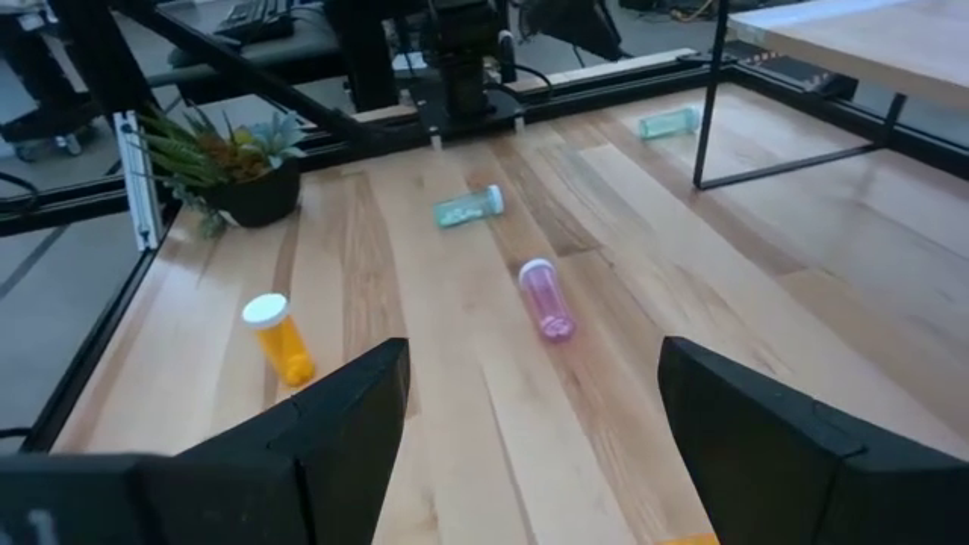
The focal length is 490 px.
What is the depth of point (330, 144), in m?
0.615
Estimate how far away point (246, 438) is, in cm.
6.2
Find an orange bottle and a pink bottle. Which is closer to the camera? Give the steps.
Orange bottle: at (267, 317), depth: about 29.0 cm
Pink bottle: at (536, 274), depth: about 35.9 cm
Comparison: 29.0 < 35.9
Answer: orange bottle
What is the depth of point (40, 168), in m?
3.334
